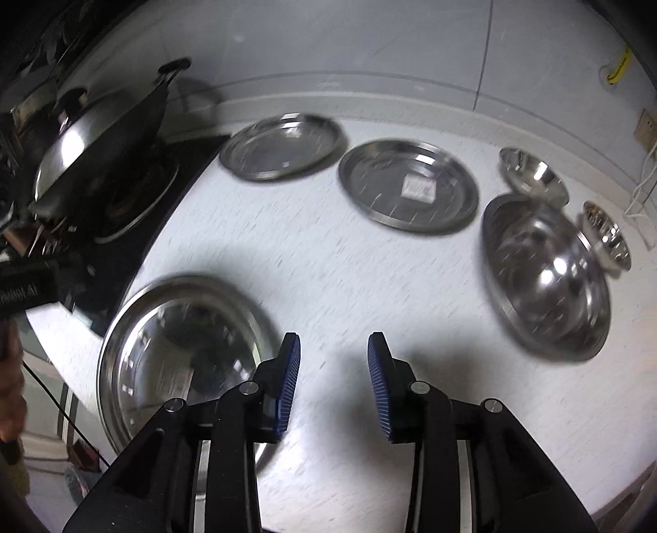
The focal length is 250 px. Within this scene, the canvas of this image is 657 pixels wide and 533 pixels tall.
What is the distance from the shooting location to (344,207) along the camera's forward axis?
0.28 meters

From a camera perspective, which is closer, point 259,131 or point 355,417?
point 355,417

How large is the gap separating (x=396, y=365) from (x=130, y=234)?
395 millimetres

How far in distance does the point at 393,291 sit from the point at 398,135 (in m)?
0.29

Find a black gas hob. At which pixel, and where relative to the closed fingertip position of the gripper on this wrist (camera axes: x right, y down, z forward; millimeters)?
(135, 197), offset (-326, -169, 187)

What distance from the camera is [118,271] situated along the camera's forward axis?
258mm

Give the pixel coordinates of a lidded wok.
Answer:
[94,140]

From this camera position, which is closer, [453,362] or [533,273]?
[453,362]

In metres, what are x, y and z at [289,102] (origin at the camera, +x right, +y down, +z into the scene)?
(-0.075, -0.330, 0.393)

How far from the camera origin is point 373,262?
23.8 centimetres

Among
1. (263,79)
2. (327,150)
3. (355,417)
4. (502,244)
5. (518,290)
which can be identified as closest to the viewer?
(355,417)

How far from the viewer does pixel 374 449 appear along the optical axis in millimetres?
154

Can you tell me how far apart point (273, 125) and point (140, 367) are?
42.8 cm

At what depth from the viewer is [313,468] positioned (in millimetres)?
149

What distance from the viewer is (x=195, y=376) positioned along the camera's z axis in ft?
0.62

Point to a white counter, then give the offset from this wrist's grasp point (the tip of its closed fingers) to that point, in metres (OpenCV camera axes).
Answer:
[340, 279], offset (0.009, -0.034, 0.102)

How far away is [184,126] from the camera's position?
45.1 centimetres

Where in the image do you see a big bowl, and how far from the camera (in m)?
(542, 274), 0.216 m

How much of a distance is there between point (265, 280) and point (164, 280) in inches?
4.35

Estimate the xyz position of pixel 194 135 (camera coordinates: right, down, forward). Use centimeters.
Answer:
(-29.8, -31.1, 43.8)

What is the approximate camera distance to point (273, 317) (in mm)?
215
